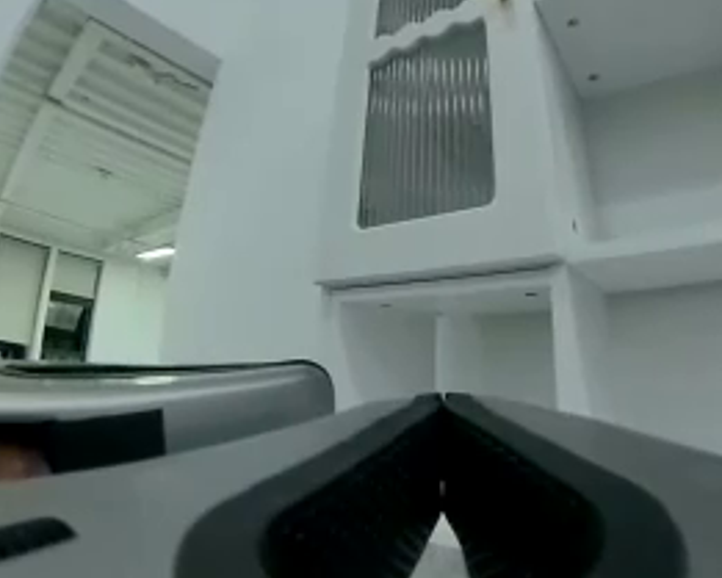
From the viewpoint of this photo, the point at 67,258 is 588.3 cm away.
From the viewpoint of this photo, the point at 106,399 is 7.8 cm away.
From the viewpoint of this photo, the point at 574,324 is 34.4 cm away.
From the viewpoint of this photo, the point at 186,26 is 153.5 cm away.
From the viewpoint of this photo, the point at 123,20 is 143.6 cm away.
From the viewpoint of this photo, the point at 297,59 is 121.0 cm away.
